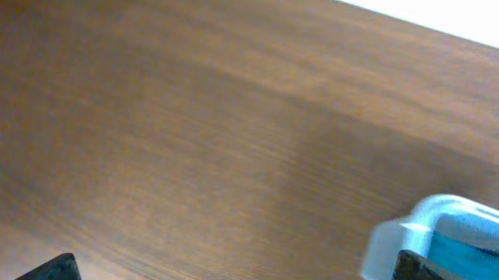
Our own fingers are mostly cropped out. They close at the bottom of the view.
How much distance separates the camera from the container near (449, 217) in mm?
248 mm
What distance is the teal garment near (482, 268) from the camera at in mm?
232 mm
Which direction, left or right, aligns the end effector with the teal garment near (482, 268)?
right
Is the container near (449, 217) on the left or right of the gripper as seen in the photo?
right
